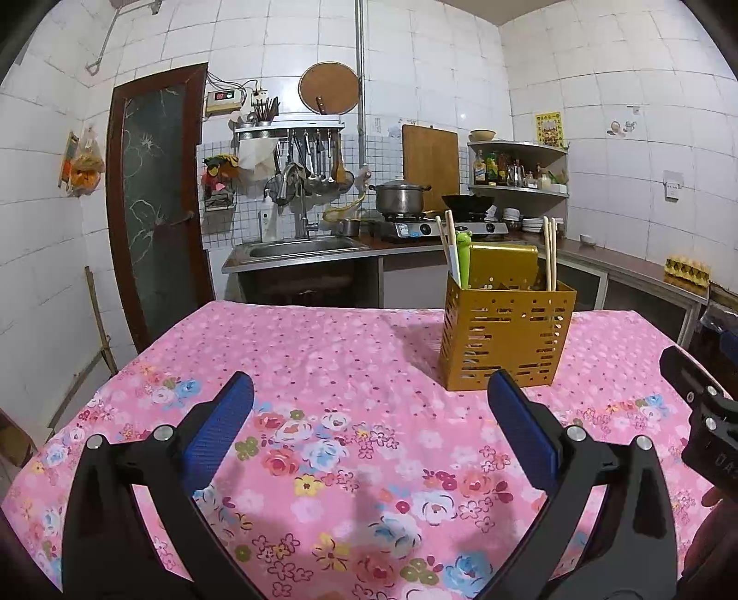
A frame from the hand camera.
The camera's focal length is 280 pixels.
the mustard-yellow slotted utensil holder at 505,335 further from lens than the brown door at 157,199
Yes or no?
no
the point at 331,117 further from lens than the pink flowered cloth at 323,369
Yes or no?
yes
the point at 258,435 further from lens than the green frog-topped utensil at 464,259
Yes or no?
no
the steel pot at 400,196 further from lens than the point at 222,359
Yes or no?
yes
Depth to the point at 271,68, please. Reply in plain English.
The depth of the point at 271,68 is 118.0 centimeters.
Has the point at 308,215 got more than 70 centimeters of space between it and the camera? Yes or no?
yes
